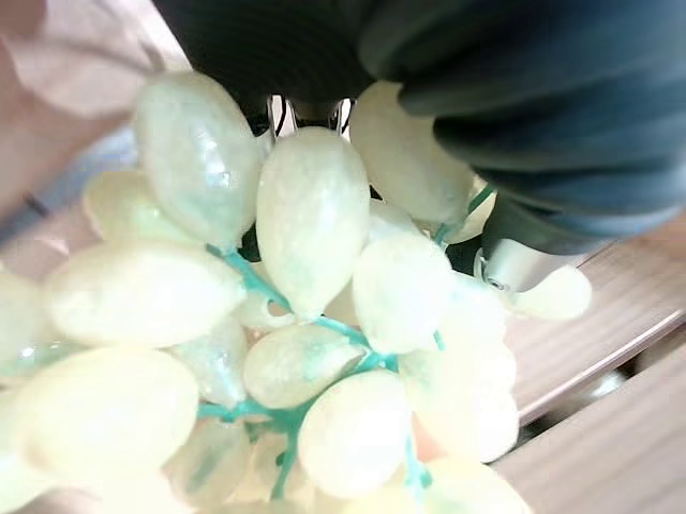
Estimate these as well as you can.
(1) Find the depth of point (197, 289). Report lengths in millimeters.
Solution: About 77 mm.
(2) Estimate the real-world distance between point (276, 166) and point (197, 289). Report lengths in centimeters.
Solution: About 3.3 cm.
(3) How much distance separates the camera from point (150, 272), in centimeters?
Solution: About 7.2 cm.
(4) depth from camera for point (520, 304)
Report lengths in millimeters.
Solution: About 94 mm.
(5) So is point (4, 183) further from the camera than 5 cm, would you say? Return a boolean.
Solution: True
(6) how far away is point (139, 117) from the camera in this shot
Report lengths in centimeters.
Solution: About 7.0 cm.
